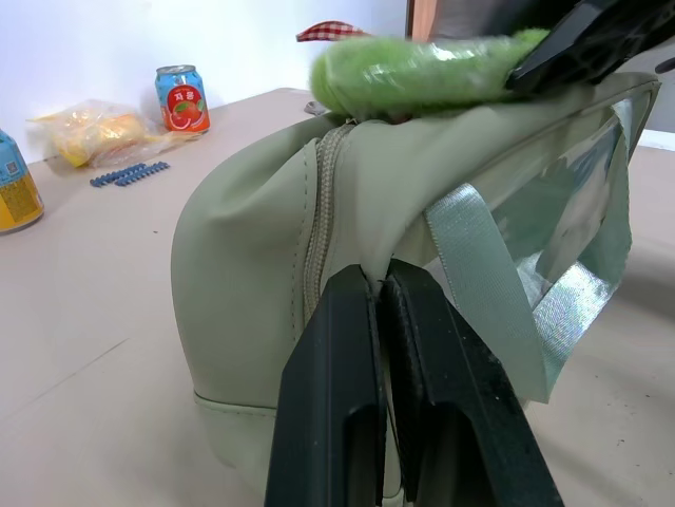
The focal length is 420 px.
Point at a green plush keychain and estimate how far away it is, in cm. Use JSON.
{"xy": [366, 76], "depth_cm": 11.9}
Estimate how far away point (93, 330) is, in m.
0.263
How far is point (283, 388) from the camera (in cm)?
6.5
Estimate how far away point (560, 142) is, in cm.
13.9
